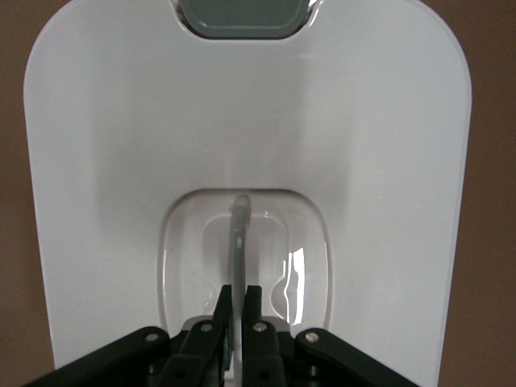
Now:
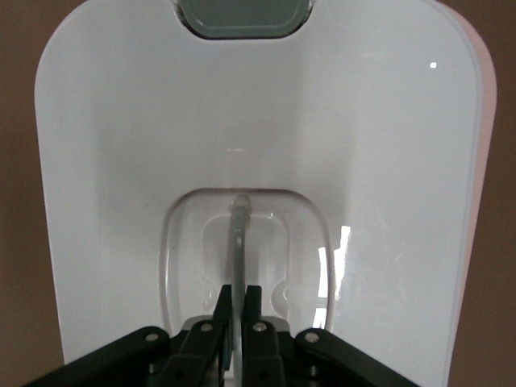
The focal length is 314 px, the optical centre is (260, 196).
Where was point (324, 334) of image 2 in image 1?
on the gripper
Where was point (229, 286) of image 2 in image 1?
on the gripper
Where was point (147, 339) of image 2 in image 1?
on the gripper
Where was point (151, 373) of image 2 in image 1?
on the gripper
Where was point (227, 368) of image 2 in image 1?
on the gripper
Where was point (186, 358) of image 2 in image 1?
on the gripper
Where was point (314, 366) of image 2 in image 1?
on the gripper
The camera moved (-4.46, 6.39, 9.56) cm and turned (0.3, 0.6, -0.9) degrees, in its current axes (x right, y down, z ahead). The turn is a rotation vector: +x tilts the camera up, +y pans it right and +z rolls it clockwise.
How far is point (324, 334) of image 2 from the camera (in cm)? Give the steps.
Same point in image 1: it moves with the camera, so can't triangulate
Depth ≈ 11.2 cm
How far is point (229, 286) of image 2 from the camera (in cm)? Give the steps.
Same point in image 1: it moves with the camera, so can't triangulate
Depth ≈ 16.1 cm
